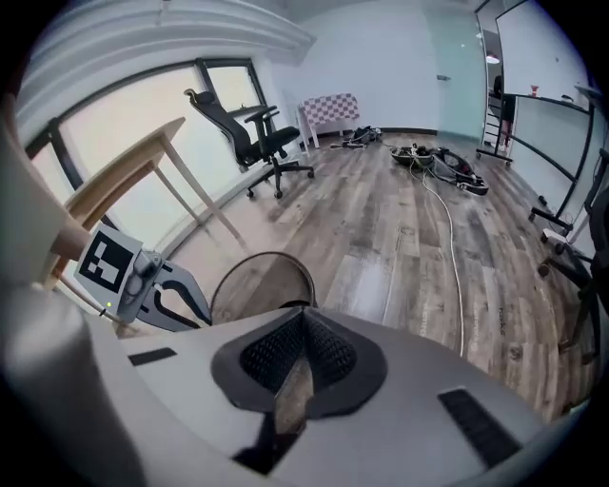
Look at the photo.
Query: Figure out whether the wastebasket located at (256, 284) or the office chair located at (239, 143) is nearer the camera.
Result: The wastebasket
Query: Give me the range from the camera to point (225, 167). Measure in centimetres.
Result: 164.7cm
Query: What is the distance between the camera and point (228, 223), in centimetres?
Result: 84.7cm
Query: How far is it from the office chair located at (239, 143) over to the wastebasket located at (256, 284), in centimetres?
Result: 102.6cm
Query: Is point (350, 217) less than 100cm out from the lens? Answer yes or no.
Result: Yes
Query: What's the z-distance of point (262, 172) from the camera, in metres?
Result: 1.753m
